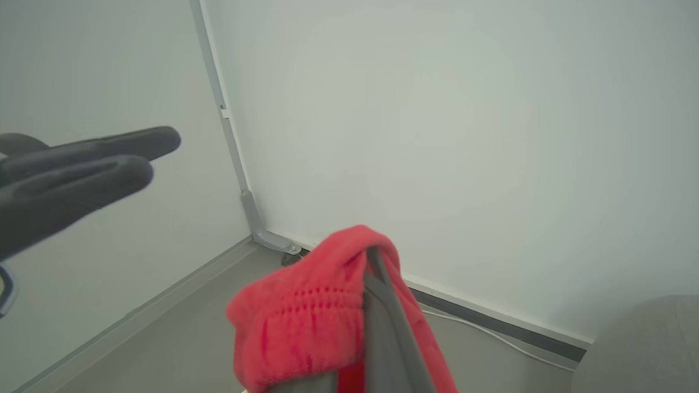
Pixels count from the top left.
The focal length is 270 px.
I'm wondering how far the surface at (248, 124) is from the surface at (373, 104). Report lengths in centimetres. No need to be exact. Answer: 41 cm
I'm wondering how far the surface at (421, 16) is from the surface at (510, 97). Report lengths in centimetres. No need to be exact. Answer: 20 cm
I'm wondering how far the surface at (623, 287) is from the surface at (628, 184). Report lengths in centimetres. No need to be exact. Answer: 21 cm
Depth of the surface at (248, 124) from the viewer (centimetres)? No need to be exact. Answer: 81 cm
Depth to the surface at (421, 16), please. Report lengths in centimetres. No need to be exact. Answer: 48 cm
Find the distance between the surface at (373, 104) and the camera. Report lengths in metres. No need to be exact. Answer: 0.59 m
